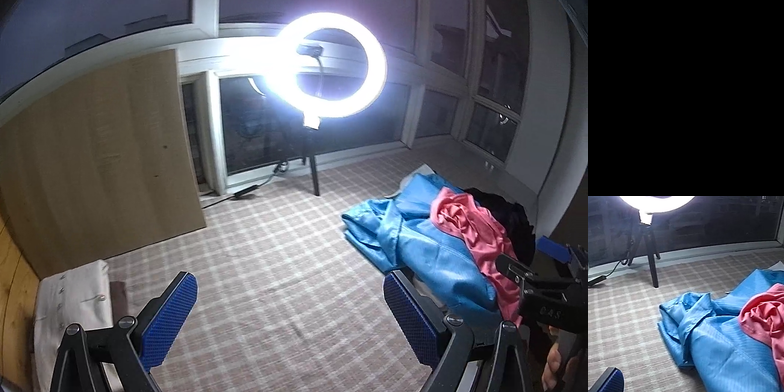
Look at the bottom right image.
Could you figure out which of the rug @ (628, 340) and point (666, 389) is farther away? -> rug @ (628, 340)
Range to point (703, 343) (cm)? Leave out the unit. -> 34.9
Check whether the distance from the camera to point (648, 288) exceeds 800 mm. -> Nope.
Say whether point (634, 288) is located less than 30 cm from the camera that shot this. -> Nope.
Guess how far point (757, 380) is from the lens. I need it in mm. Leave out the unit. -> 264
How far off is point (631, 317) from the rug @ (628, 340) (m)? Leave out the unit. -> 0.078
